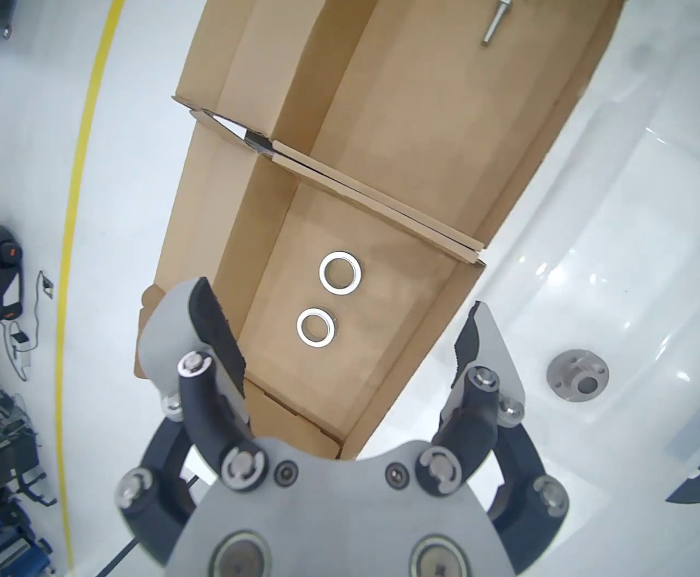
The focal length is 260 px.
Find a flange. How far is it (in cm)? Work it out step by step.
Position in the image: (577, 376)
Edge pixels: (557, 395), (597, 355)
Span in pixels = √((597 − 557)² + (395 − 355)²) = 57 px
True span ≈ 5.6 cm
Distance = focal length × true span / span in pixels = 260 × 5.6 / 57 = 25.5 cm
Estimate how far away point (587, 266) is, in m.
0.239
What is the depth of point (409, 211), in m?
0.215
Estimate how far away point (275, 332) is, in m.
0.352
